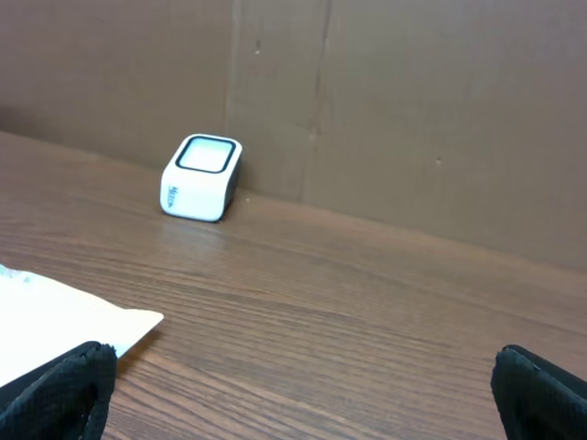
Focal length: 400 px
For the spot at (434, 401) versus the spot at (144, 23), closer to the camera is the spot at (434, 401).
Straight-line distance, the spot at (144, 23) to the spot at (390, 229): 506 millimeters.
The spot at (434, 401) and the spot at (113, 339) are 264 millimeters apart.
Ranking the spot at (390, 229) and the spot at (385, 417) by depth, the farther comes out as the spot at (390, 229).
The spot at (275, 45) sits 581 millimeters from the camera.
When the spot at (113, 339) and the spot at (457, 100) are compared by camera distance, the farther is the spot at (457, 100).
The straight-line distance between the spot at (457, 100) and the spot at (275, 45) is 271 millimeters.
